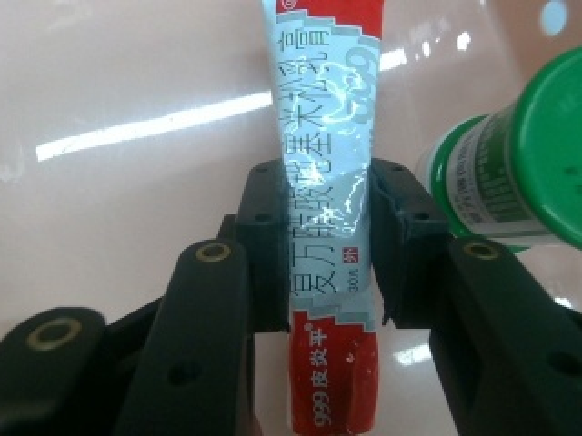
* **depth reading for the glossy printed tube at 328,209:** 9.4 cm.
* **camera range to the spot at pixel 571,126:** 6.8 cm.
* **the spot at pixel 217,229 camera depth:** 12.1 cm.
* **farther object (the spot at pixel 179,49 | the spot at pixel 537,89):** The spot at pixel 179,49.
